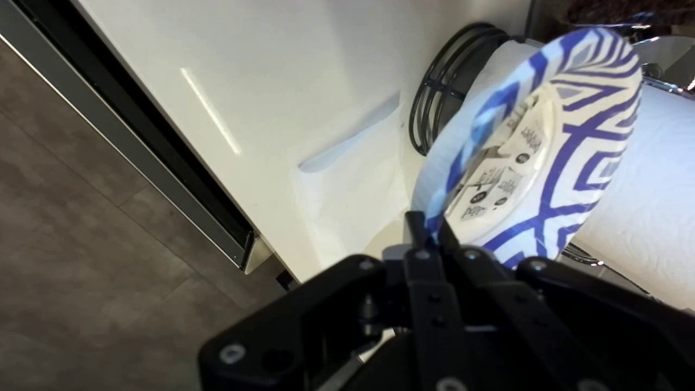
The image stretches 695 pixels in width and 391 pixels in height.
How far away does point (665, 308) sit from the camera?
0.10 meters

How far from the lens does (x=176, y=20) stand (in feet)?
0.75

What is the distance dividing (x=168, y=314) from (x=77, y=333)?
1.027 ft

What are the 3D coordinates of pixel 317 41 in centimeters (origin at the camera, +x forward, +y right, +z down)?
(30.5, -2.4, -11.9)

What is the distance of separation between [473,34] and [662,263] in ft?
0.94

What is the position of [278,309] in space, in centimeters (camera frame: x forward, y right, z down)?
(9.9, -1.8, 2.8)

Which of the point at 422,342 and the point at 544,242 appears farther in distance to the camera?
the point at 544,242

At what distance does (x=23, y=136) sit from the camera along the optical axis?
3.074 feet

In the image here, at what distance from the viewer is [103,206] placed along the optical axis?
116.8cm

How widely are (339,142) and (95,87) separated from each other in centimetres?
20.1

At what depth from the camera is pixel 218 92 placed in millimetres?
270

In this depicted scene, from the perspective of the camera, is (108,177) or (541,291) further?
(108,177)

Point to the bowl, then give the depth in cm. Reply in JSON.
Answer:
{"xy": [578, 168], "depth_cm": 20.6}

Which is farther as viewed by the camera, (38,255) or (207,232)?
(38,255)

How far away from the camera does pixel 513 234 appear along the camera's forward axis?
219 mm

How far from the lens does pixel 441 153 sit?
148mm

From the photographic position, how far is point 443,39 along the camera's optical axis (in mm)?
413

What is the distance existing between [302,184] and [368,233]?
0.17 meters
